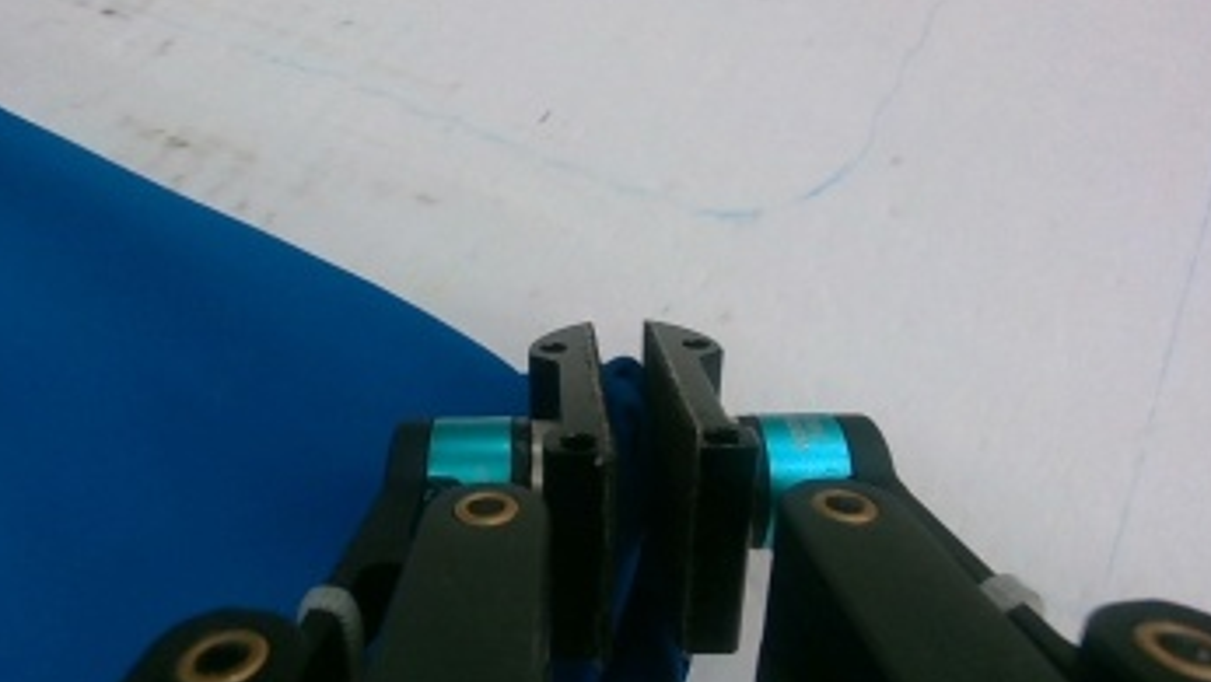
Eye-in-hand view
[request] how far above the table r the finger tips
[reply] 3.6 cm
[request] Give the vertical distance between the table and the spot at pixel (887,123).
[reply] 0.0 cm
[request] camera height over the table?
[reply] 13.8 cm
